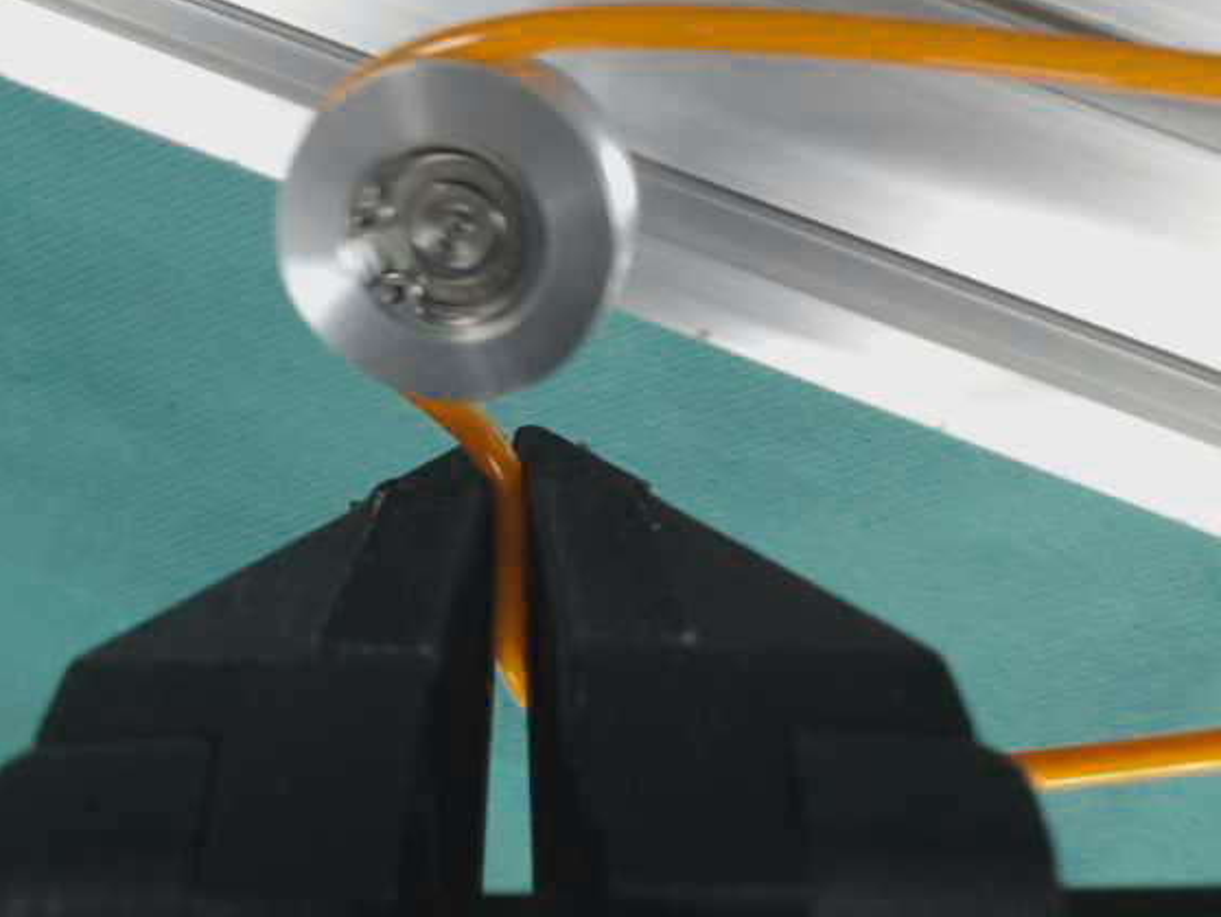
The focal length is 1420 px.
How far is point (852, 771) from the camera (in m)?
0.07
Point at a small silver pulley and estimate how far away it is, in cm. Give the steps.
Pixel: (460, 195)
Edge pixels: (276, 230), (633, 230)
Size in pixels = 633 − 276 = 357 px
Actual size ≈ 3.5 cm
Distance from the camera = focal length × actual size / size in pixels = 1420 × 3.5 / 357 = 13.9 cm
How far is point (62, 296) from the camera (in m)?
0.22
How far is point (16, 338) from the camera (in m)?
0.22
